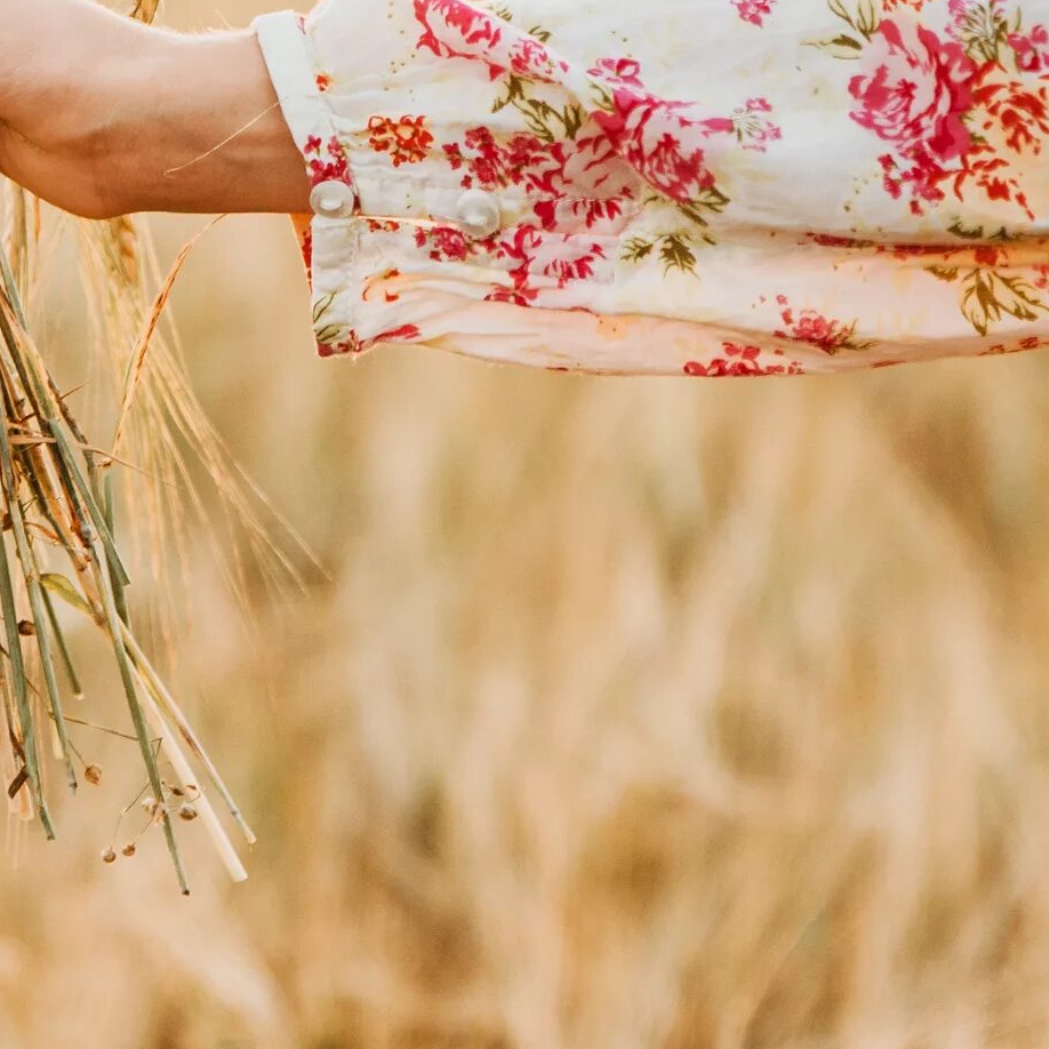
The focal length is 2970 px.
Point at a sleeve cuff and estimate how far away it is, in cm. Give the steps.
Location: (319, 181)
Endpoints: (288, 13), (350, 355)
Apparent size = √((350 - 288)² + (355 - 13)²) = 348 px
Real size ≈ 10.0 cm
Distance from the camera = focal length × real size / apparent size = 2970 × 10.0 / 348 = 85.3 cm
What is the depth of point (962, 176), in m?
0.84
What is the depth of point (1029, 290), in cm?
86.4
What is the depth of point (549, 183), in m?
0.86
